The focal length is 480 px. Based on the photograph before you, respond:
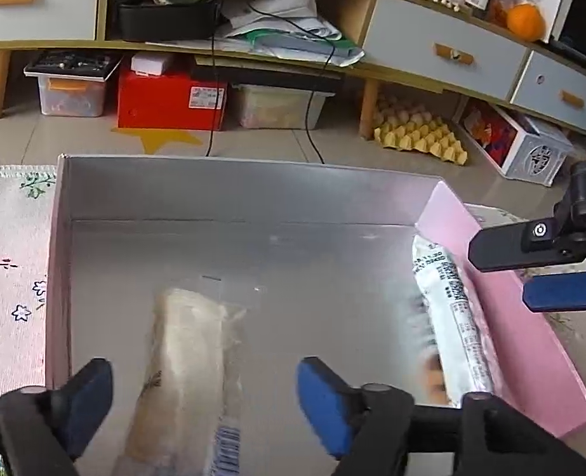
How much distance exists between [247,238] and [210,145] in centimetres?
73.0

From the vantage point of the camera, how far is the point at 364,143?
3.824ft

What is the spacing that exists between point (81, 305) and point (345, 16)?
980mm

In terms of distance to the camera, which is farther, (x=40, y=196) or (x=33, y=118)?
(x=33, y=118)

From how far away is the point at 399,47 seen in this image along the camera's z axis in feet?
3.262

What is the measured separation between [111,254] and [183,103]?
2.566ft

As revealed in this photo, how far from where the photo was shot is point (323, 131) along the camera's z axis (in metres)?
1.146

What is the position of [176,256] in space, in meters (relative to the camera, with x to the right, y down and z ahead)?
(-0.064, 0.010, 0.255)

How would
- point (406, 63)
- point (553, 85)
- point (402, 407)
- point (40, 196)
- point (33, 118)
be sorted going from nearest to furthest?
point (402, 407) < point (40, 196) < point (33, 118) < point (406, 63) < point (553, 85)

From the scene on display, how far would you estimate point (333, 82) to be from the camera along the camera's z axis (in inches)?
40.31

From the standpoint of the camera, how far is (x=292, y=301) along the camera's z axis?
25.8cm

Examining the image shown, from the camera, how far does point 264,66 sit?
0.949 metres

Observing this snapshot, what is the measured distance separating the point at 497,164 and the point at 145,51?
102.5 centimetres

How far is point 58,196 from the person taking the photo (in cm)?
19.7

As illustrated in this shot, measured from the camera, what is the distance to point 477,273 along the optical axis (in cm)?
29.4

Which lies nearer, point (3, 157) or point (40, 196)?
point (40, 196)

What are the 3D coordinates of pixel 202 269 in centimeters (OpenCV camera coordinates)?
(-4.9, 1.7, 25.5)

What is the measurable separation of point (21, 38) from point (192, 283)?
80.4 cm

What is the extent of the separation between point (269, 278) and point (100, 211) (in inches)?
4.05

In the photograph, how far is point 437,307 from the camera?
0.837ft

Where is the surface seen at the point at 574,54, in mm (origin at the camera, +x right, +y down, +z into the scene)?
(805, -501, 1073)

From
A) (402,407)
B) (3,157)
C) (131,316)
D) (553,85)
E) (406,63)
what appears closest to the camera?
(402,407)

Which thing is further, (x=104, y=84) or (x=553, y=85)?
(x=553, y=85)
